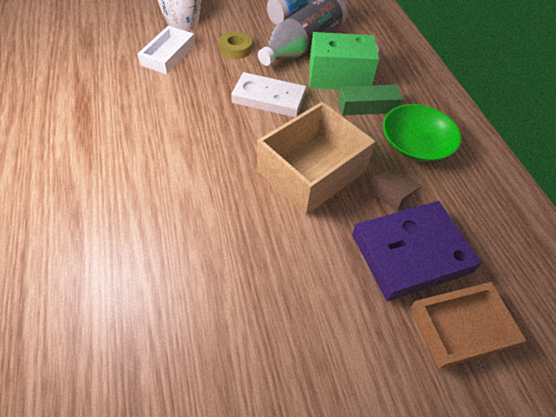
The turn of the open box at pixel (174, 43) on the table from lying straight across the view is 66°.
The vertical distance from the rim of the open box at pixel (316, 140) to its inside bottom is 6.3 cm.
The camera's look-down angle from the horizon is 55°.
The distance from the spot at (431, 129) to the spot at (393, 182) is 16.0 cm.
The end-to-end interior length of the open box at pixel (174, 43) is 9.1 cm.
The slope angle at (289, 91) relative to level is 1°.
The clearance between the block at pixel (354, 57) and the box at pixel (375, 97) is 2.3 cm.
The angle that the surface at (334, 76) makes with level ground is 90°.
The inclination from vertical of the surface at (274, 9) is 0°.
